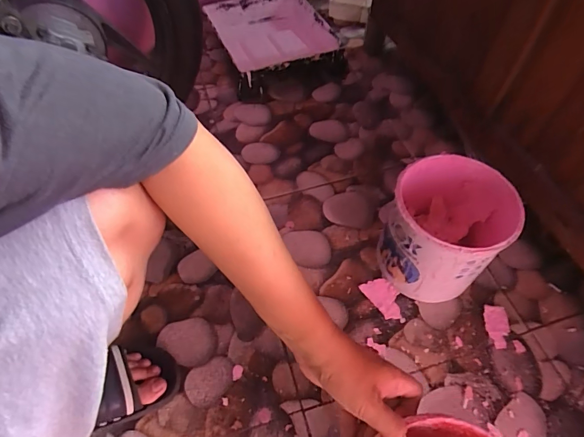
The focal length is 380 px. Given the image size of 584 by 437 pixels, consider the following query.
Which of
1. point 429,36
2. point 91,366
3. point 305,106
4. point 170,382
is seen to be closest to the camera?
point 91,366

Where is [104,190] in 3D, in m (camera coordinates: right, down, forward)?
(-0.140, -0.021, 0.287)

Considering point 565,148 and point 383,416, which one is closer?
point 383,416

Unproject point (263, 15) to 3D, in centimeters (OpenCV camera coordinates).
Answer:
(-9.4, -65.8, 124.6)

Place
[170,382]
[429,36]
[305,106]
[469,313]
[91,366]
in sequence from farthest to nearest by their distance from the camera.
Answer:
[429,36], [305,106], [469,313], [170,382], [91,366]

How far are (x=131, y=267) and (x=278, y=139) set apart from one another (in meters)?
0.614

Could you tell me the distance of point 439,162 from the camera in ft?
2.027

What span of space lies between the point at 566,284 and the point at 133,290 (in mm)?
719

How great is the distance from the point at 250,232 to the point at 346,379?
0.521ft

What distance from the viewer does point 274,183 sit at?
0.818 meters

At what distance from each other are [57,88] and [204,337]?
49.0 cm

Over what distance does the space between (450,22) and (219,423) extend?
1002mm

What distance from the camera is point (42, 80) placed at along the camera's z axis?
9.04 inches

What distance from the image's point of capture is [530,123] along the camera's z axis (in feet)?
2.094

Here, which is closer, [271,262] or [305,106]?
[271,262]

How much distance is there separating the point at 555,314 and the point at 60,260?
29.06 inches

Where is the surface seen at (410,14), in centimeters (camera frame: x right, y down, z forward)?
(32.1, -55.3, 103.9)

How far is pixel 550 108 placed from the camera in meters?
0.601

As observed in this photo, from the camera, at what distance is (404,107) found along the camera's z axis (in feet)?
3.142

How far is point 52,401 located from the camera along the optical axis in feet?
1.070

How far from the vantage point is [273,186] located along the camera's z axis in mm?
810

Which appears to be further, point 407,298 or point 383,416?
point 407,298

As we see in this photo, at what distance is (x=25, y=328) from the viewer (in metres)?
0.277
